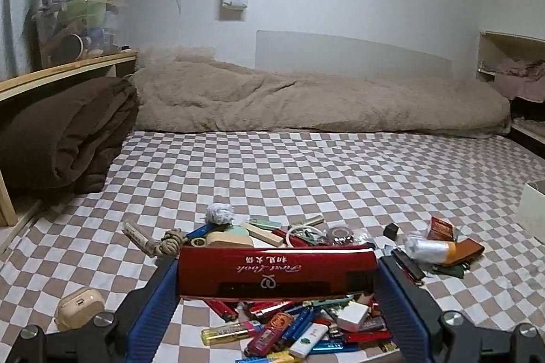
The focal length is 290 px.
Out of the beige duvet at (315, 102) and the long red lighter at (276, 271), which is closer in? The long red lighter.
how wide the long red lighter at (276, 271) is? 19 mm.
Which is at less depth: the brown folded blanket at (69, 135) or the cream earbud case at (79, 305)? The cream earbud case.
